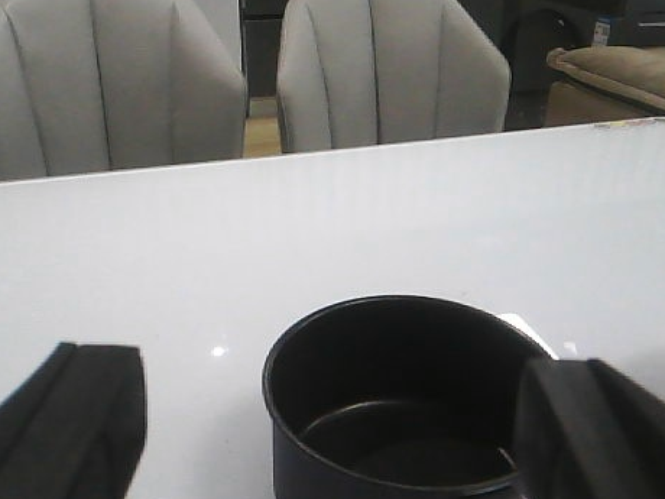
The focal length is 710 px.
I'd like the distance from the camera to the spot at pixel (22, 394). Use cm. 9.0
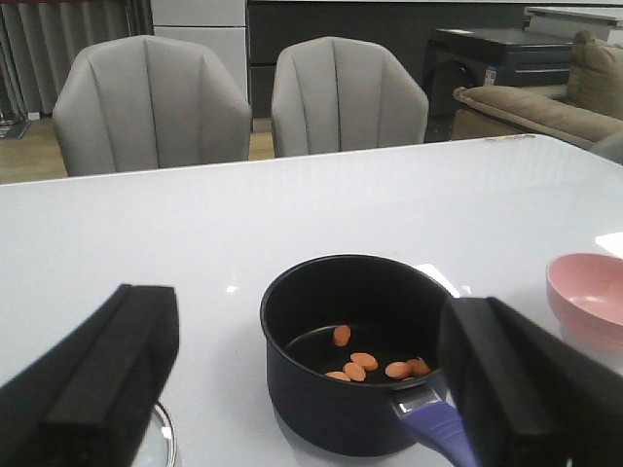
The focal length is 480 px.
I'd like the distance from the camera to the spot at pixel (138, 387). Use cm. 8.1
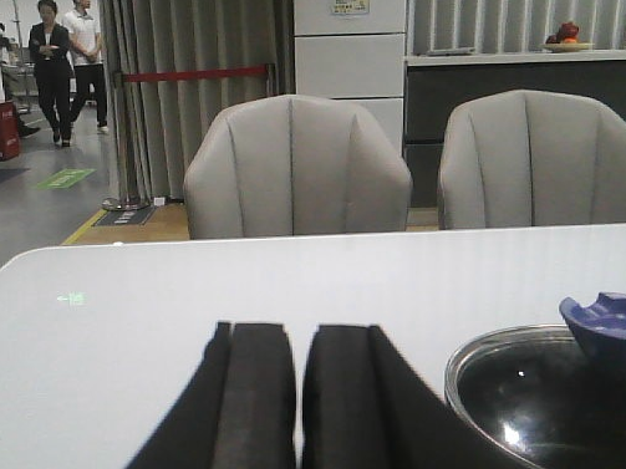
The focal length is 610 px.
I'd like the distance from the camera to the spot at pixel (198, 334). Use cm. 59.9
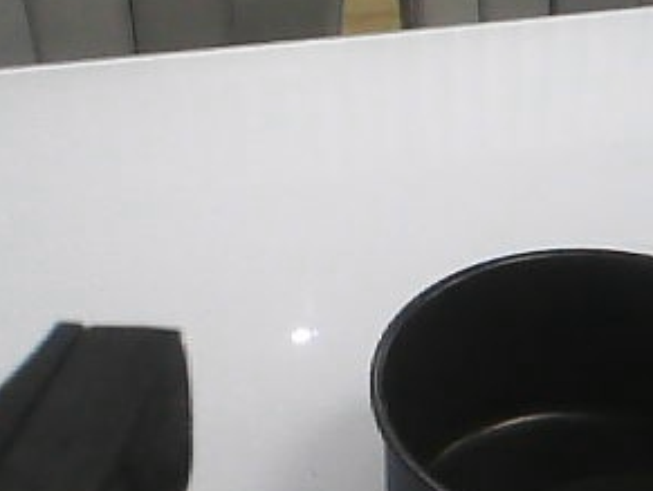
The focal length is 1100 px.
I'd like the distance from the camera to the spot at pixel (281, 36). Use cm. 127.9
